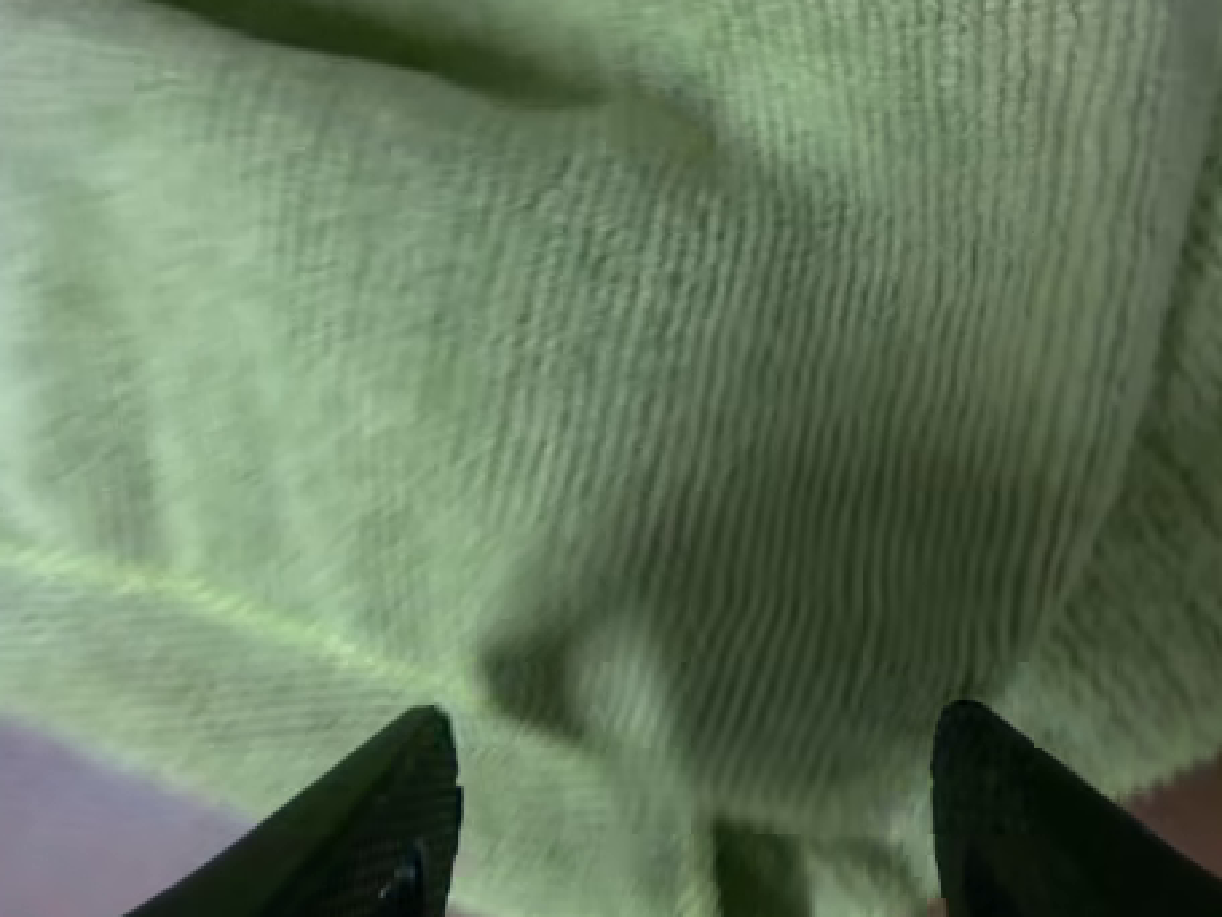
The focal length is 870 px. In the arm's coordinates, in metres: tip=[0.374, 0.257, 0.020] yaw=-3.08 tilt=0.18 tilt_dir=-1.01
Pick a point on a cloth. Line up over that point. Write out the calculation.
Cloth: pixel (682, 368)
Spot straight below the gripper: (693, 697)
Gap right in the image ≈ -0.001 m
Gap up in the image ≈ 0.043 m
Image right, in the arm's axes = (cos(yaw), sin(yaw)) = (cos(-3.08), sin(-3.08)) = (-0.998, -0.062)
Image up, in the arm's axes = (-sin(yaw), cos(yaw)) = (0.062, -0.998)
Move = gap right × image right + gap up × image up = -0.001 × (-0.998, -0.062) + 0.043 × (0.062, -0.998) = (0.004, -0.043) m
New position = tip + move = (0.374, 0.257) + (0.004, -0.043) = (0.378, 0.214) m
Distance to move = √(0.004² + (-0.043)²) = 0.043 m
Lined up before the move (within 0.02 m)? 0.043 ≥ 0.02, so no
